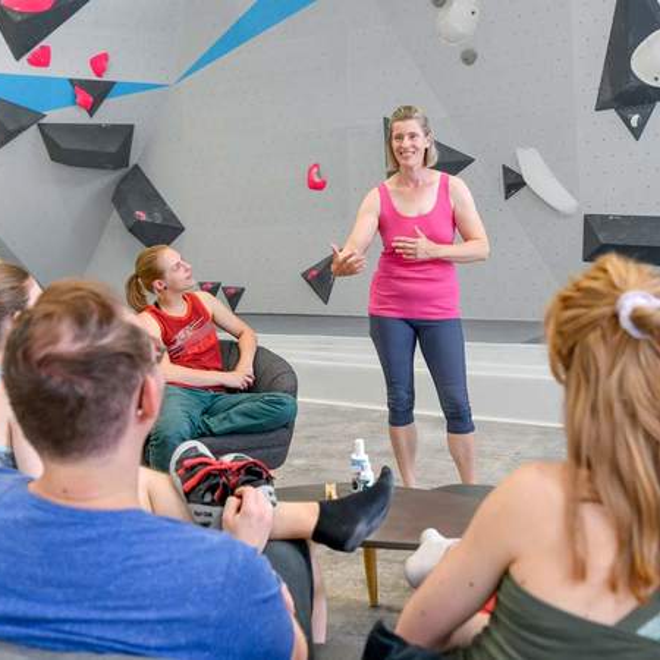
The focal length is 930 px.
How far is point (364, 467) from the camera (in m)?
2.486
